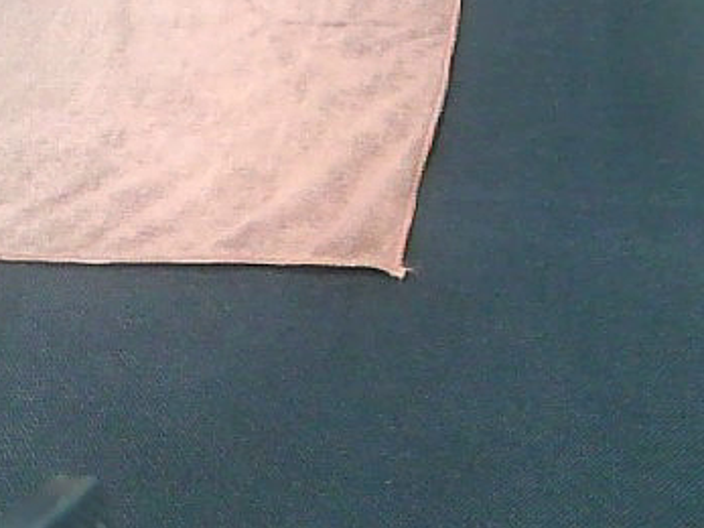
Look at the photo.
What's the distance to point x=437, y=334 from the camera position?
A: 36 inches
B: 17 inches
B
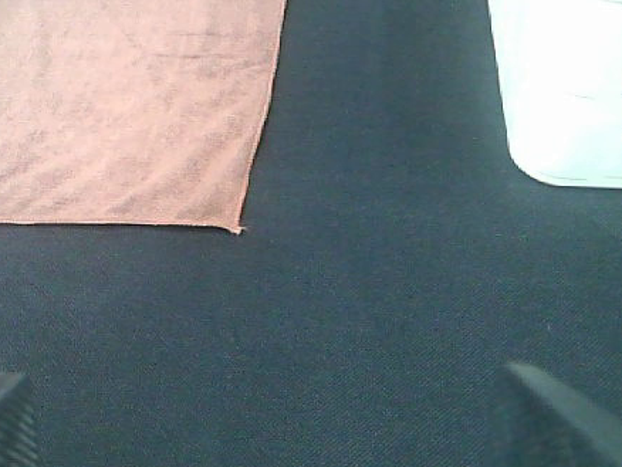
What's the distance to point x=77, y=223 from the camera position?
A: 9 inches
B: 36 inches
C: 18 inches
C
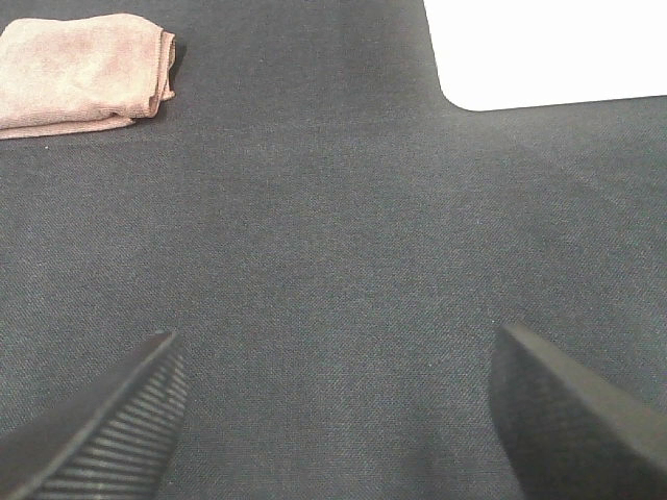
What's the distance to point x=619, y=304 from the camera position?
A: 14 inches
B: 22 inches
A
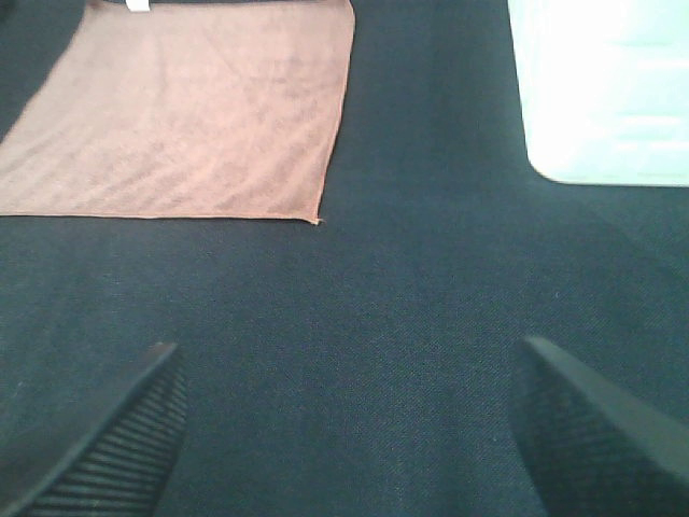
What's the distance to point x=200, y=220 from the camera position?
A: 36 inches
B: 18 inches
B
